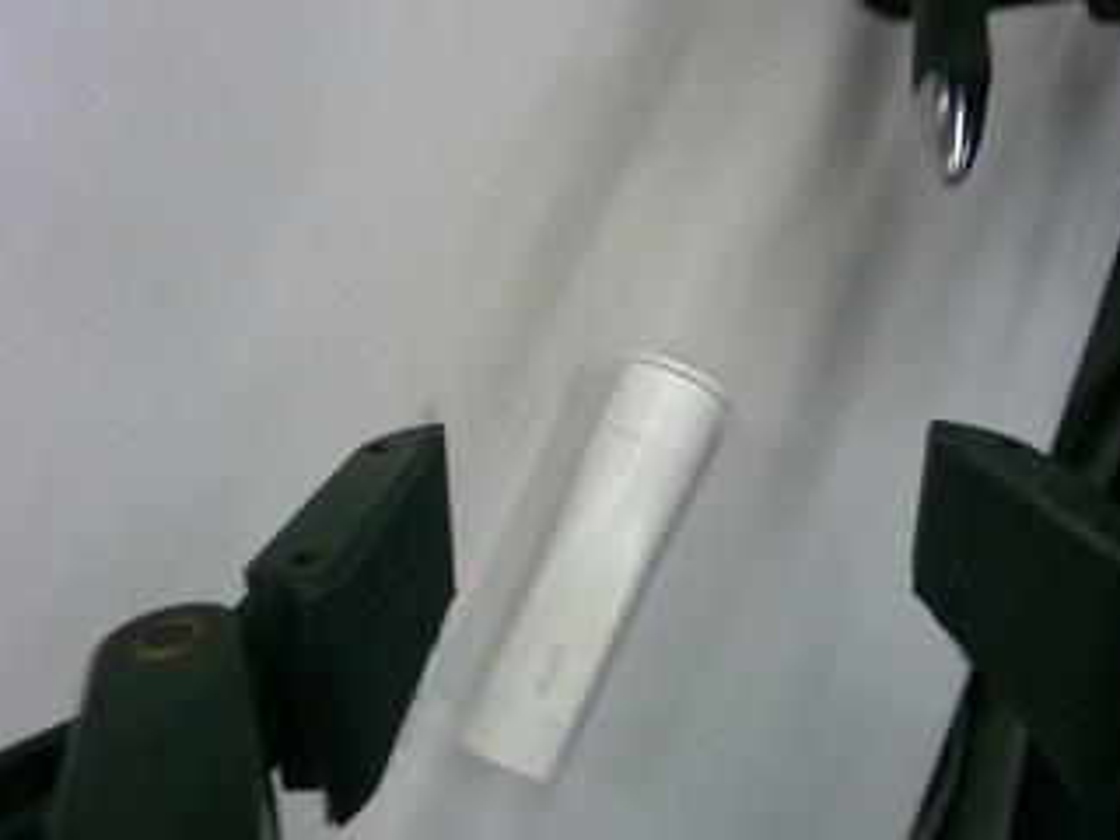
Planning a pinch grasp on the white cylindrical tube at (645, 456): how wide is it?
0.020 m
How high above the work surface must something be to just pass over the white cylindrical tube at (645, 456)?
0.026 m
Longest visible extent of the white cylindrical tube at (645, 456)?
0.087 m
